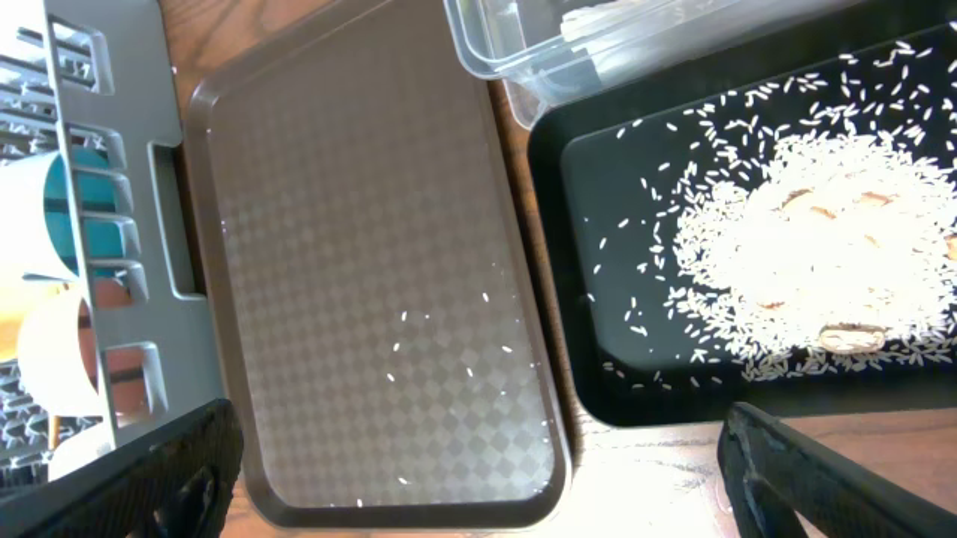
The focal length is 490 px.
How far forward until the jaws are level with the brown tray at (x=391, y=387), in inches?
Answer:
9 inches
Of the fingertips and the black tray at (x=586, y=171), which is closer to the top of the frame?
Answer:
The black tray at (x=586, y=171)
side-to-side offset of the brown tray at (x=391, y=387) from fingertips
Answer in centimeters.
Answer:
Left: 7 centimeters
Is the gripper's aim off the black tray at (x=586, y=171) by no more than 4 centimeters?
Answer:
No
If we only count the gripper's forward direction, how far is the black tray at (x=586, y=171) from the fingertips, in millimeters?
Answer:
240 millimeters
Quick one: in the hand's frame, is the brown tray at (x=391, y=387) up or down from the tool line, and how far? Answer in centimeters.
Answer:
Down: 17 centimeters
